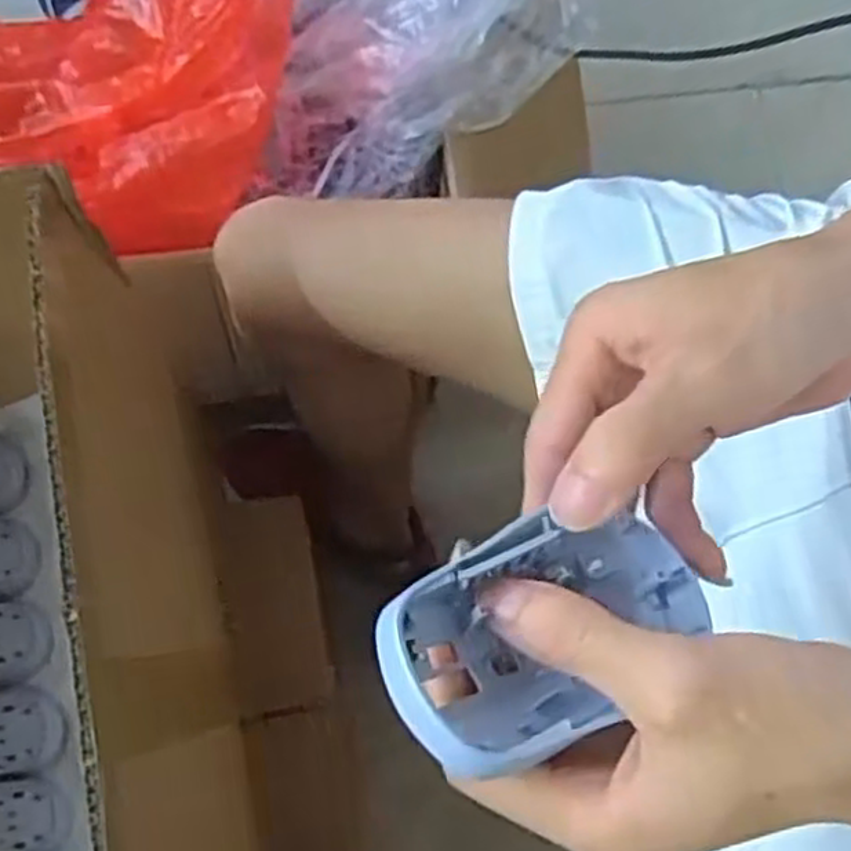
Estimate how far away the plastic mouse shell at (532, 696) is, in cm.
27.4
